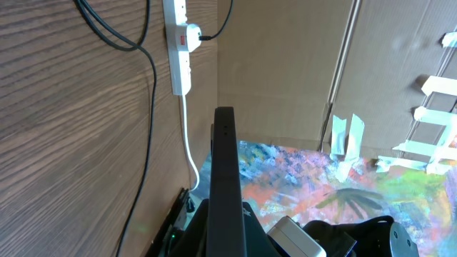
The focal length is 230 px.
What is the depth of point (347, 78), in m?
0.80
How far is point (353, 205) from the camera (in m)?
1.04
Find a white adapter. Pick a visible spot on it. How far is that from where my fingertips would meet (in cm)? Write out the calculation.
Where the fingertips would meet: pixel (226, 211), depth ~ 9.5 cm
White adapter: pixel (183, 32), depth ~ 43.8 cm
Ahead = object depth - fingertip depth = 43.8 - 9.5 = 34.3 cm
Right of the fingertips ~ -8.6 cm
Down from the fingertips ~ -21.6 cm
Distance = sqrt(ahead**2 + right**2 + down**2) = sqrt(34.3**2 + (-8.6)**2 + (-21.6)**2) = 41.4 cm
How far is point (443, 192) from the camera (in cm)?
91.1
